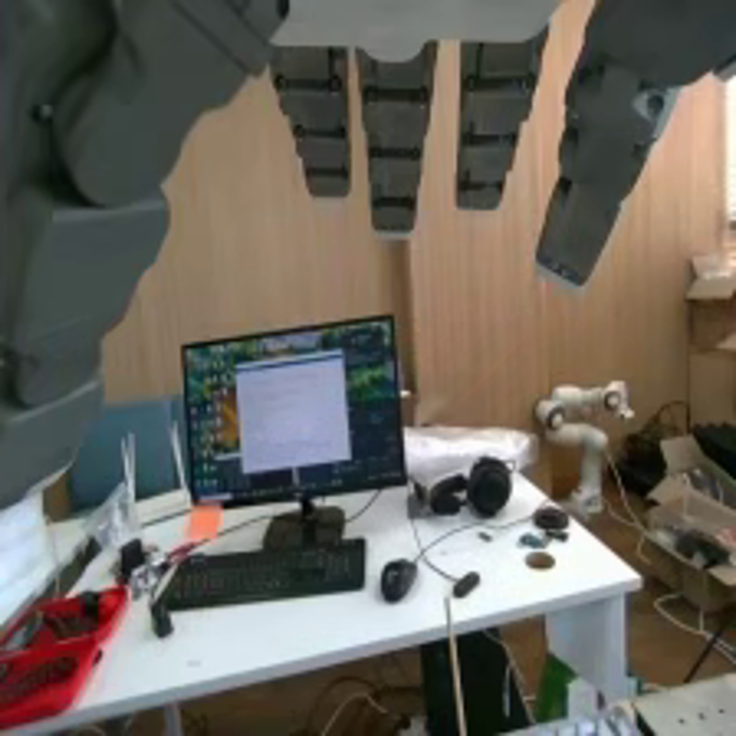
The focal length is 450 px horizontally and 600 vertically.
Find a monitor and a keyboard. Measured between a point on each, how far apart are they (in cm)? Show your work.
Monitor: at (303, 415), depth ≈ 112.9 cm
Keyboard: at (202, 579), depth ≈ 98.9 cm
Offset in the image plane ≈ 33.3 cm
Depth offset = 112.9 − 98.9 = 14.0 cm
Total distance = √(offset in the image plane² + depth offset²) = √(33.3² + 14.0²) = 36.1 cm
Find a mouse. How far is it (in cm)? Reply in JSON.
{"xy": [395, 579], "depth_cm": 88.3}
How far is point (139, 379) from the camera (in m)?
2.591
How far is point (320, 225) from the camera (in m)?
2.618
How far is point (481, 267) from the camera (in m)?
2.617
